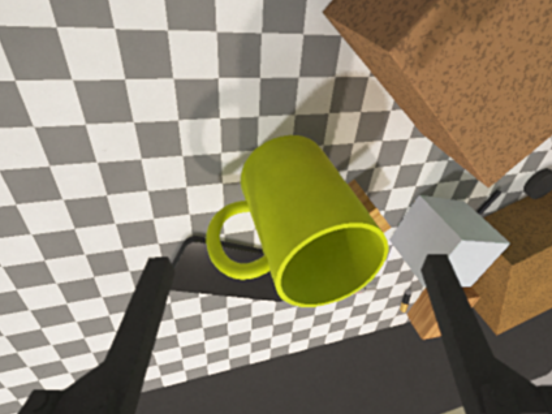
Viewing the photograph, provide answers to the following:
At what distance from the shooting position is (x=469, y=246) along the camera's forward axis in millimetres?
327

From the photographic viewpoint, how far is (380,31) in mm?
175

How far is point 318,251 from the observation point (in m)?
0.282

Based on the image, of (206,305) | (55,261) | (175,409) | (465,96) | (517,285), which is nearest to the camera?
(465,96)

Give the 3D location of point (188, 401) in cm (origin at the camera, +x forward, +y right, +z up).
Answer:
(218.3, -53.8, -119.9)

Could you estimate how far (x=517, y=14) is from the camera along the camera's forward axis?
169mm

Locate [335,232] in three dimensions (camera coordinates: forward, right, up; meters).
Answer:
(0.284, 0.049, -0.021)

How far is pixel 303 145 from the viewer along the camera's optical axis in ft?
0.887

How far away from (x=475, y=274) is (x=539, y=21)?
0.268 m

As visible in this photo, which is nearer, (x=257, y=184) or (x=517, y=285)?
(x=257, y=184)

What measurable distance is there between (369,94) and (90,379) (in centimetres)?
25.8

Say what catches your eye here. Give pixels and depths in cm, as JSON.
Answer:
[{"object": "box", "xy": [488, 47], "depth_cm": 17.6}, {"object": "cap", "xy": [540, 182], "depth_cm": 40.1}, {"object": "mug", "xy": [296, 215], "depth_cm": 21.4}, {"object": "phone", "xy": [214, 281], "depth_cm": 35.3}, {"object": "battery", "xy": [405, 300], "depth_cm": 49.3}]

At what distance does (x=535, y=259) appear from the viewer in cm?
38.8

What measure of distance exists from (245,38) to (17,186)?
183mm

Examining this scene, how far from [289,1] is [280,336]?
1.296 ft

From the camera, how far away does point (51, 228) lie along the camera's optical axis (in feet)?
0.903

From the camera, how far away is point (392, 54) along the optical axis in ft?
0.540
